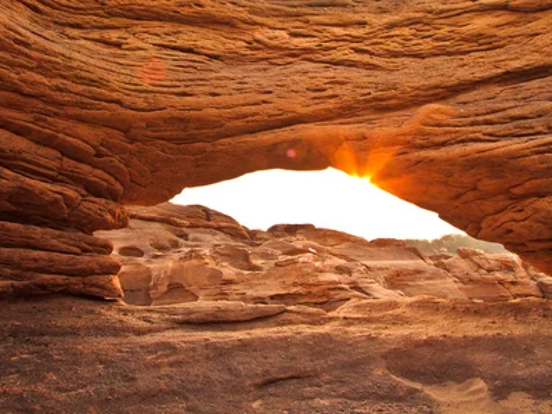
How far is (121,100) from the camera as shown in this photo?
8915 mm

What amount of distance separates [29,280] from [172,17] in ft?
21.3

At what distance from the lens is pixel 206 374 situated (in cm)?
667

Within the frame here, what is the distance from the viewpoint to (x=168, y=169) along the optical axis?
32.3 feet

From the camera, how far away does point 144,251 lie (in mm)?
27333

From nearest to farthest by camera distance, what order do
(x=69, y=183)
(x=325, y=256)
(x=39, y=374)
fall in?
(x=39, y=374)
(x=69, y=183)
(x=325, y=256)

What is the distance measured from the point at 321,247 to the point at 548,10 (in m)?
23.1

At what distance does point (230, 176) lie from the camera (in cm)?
1041

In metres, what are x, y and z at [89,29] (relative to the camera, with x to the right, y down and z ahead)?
(-4.02, -3.81, 9.76)

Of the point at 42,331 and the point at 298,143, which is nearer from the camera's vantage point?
the point at 42,331

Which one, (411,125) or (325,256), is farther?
(325,256)

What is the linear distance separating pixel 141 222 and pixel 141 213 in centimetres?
61

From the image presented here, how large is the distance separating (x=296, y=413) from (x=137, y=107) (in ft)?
20.7

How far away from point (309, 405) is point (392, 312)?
3767 mm

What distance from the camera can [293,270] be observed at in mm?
23595

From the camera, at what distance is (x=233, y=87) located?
31.6 ft

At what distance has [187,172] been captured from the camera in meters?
10.0

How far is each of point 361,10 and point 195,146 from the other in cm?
540

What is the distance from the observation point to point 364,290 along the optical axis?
2408cm

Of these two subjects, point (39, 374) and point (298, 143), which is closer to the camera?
point (39, 374)

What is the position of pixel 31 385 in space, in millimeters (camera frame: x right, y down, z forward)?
(-3144, 2289, 5798)

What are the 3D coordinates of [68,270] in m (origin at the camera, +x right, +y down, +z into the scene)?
(-3.81, 1.17, 8.30)

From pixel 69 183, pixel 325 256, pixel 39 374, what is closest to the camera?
pixel 39 374
